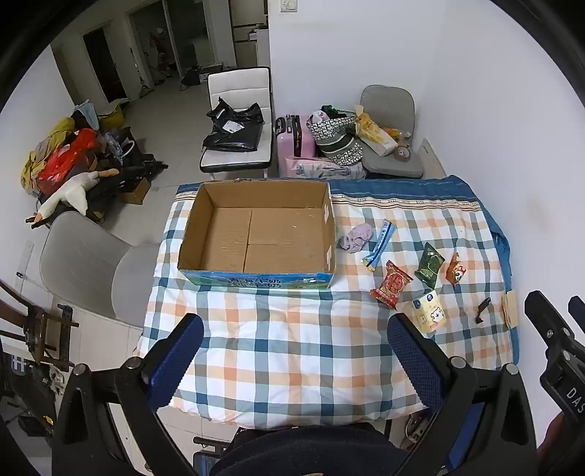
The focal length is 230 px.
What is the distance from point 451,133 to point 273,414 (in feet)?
4.602

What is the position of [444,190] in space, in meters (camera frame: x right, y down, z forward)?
(0.548, -0.216, 0.675)

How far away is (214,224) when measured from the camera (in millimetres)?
614

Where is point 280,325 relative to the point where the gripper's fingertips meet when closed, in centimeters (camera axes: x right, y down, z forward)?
(-3.5, 13.7, 35.6)

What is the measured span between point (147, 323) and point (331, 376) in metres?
0.486

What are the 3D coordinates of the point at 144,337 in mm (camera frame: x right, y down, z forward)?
(-397, 231, 457)

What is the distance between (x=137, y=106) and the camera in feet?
9.130

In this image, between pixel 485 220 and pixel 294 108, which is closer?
pixel 485 220

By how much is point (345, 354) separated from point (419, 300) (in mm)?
227

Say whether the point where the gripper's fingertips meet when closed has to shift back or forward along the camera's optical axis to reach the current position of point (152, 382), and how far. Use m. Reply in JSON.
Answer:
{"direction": "back", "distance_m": 0.069}

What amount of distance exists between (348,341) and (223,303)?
30.5cm

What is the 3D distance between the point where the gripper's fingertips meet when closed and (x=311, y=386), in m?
0.403

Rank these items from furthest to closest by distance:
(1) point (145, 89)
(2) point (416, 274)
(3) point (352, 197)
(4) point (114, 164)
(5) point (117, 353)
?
1. (1) point (145, 89)
2. (4) point (114, 164)
3. (5) point (117, 353)
4. (3) point (352, 197)
5. (2) point (416, 274)

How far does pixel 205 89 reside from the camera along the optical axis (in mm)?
2726

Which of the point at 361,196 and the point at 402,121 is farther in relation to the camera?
the point at 402,121

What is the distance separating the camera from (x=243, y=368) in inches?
17.05

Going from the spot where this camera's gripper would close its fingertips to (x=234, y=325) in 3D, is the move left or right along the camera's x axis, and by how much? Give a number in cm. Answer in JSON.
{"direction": "left", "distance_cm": 14.0}

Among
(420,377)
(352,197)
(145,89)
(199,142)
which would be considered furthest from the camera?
(145,89)

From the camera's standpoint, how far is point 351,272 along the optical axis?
556 mm

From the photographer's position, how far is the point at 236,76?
3.449 ft

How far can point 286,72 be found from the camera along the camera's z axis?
1060 mm

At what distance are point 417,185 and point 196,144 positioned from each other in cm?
210.5

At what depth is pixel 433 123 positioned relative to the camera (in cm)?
102.5

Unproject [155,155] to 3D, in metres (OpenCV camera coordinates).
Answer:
(-1.519, -1.019, 1.934)

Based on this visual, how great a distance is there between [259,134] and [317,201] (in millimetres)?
921

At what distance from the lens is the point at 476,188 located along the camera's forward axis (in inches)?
29.33

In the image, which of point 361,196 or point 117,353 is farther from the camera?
point 117,353
